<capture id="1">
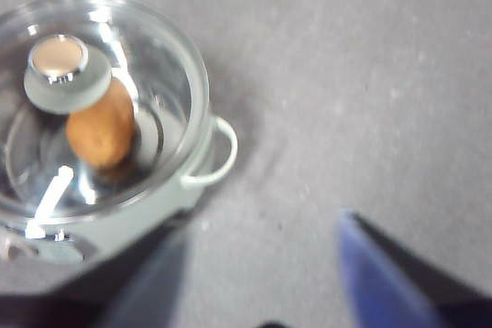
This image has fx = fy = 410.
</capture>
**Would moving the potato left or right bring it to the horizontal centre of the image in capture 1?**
Right.

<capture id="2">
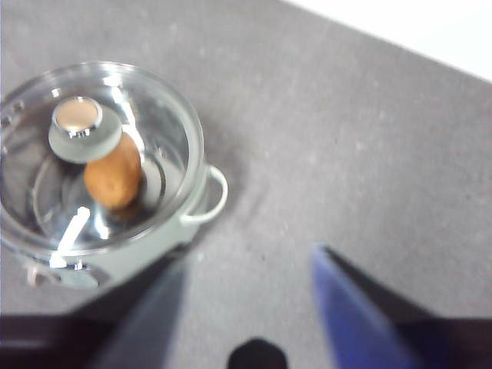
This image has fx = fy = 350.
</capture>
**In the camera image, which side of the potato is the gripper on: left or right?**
Right.

